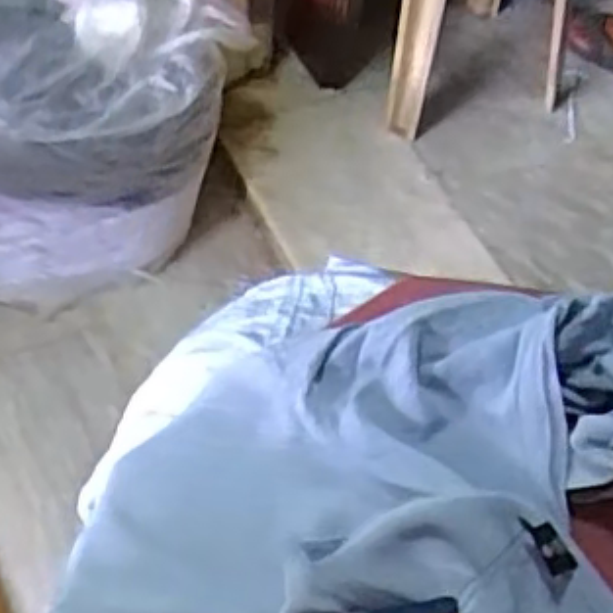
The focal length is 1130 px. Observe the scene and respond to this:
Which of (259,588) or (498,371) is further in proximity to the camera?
(498,371)

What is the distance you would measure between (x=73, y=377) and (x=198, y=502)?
1016 millimetres

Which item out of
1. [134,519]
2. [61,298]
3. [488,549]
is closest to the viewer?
[488,549]

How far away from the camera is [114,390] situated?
1.595 metres

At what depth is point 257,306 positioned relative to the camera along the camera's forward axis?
3.558ft

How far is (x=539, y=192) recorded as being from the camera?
1.868 m

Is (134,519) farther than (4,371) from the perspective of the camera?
No

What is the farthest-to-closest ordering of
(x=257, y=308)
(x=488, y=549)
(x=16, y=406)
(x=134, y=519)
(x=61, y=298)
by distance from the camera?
(x=61, y=298)
(x=16, y=406)
(x=257, y=308)
(x=134, y=519)
(x=488, y=549)

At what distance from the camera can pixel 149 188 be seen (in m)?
1.630

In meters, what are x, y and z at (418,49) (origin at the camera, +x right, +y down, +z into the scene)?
(0.178, -0.410, 1.804)

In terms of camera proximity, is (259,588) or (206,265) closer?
(259,588)

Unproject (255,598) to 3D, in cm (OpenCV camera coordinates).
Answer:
(-2.6, 14.9, 57.6)

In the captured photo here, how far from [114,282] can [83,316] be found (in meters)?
0.071

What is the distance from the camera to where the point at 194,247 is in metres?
1.886

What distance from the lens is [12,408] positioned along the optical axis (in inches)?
62.92

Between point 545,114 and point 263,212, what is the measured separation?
539 mm

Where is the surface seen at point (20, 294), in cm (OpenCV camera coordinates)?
(-44.7, -1.8, 174.5)

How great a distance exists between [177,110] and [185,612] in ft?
3.753

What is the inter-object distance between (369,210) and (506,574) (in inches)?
53.59

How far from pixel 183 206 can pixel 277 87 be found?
1.282 ft

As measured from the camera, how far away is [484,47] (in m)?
2.153

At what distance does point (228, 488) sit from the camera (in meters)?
0.627

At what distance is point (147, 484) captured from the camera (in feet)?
2.078
